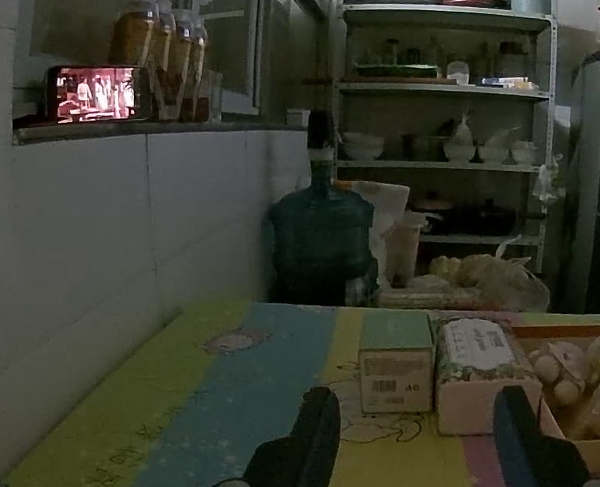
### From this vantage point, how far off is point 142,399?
roughly 46 cm

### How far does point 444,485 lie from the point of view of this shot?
roughly 30 cm

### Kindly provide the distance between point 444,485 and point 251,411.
roughly 19 cm

